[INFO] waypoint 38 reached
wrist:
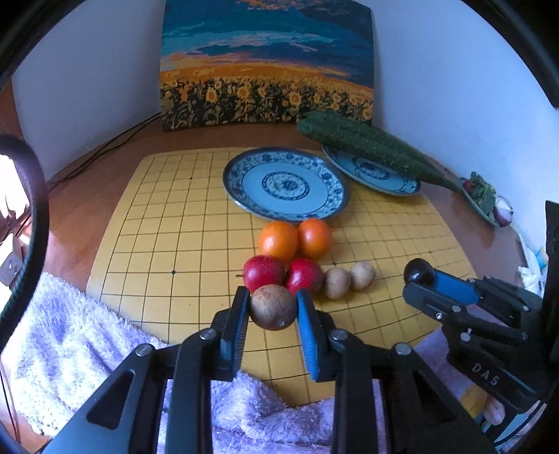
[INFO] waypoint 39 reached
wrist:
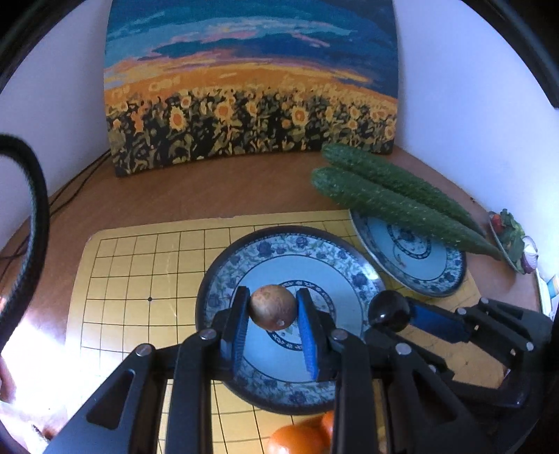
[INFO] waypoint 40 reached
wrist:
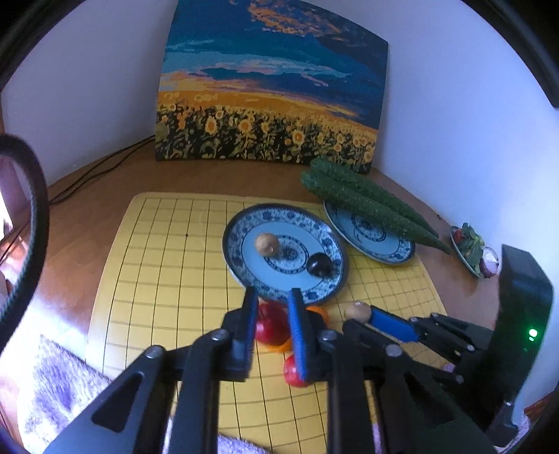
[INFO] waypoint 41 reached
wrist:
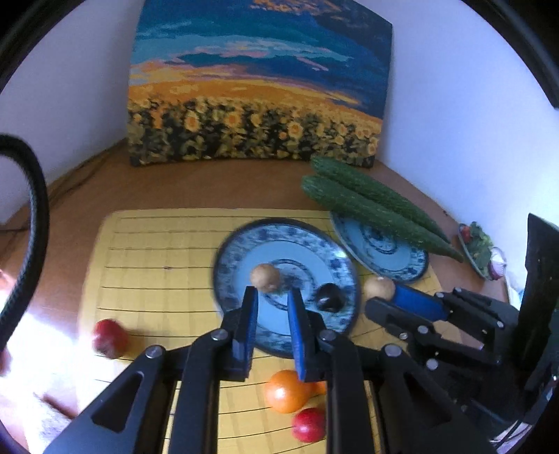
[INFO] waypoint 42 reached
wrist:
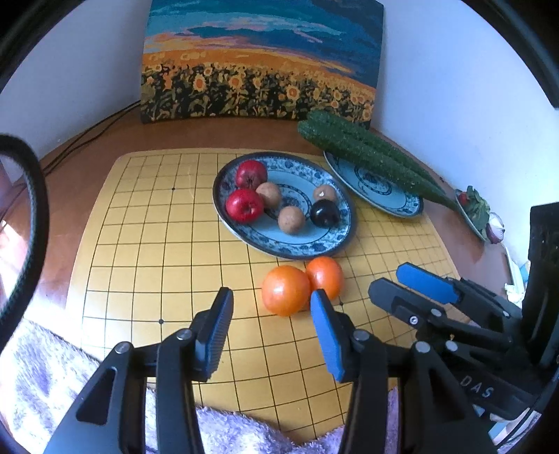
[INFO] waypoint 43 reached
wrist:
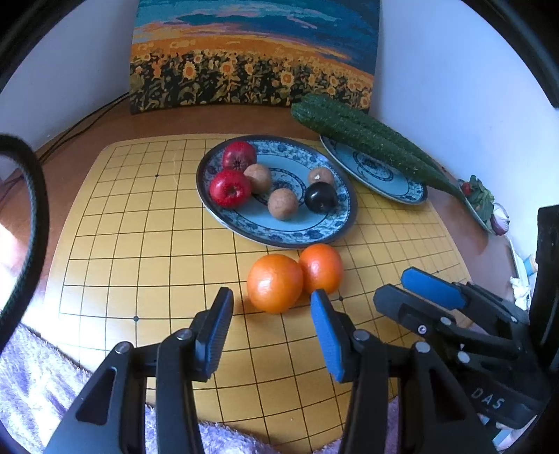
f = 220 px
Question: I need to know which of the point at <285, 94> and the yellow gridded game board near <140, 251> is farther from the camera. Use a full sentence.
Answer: Between the point at <285, 94> and the yellow gridded game board near <140, 251>, the one lying at greater depth is the point at <285, 94>.

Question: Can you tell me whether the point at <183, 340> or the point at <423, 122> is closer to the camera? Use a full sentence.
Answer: Between the point at <183, 340> and the point at <423, 122>, the one closer to the camera is the point at <183, 340>.

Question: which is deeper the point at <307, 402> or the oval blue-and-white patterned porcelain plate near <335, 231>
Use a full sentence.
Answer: Of the point at <307, 402> and the oval blue-and-white patterned porcelain plate near <335, 231>, the more distant from the viewpoint is the oval blue-and-white patterned porcelain plate near <335, 231>.

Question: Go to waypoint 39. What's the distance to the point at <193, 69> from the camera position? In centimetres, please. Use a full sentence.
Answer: Along the camera's viewing axis, the point at <193, 69> is 19.7 cm out.

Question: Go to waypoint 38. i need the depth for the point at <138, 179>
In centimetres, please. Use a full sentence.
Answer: The range from the camera to the point at <138, 179> is 24.4 cm.

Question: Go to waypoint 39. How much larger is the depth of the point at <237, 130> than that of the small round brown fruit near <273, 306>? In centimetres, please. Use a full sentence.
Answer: Along the depth axis, the point at <237, 130> lies beyond the small round brown fruit near <273, 306> by 16.2 cm.

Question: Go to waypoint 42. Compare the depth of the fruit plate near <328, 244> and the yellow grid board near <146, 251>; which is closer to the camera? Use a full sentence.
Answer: From the camera's viewpoint, the closer of the fruit plate near <328, 244> and the yellow grid board near <146, 251> is the yellow grid board.

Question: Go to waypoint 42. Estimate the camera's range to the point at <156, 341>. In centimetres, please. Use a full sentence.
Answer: The scene depth at the point at <156, 341> is 12.0 cm.

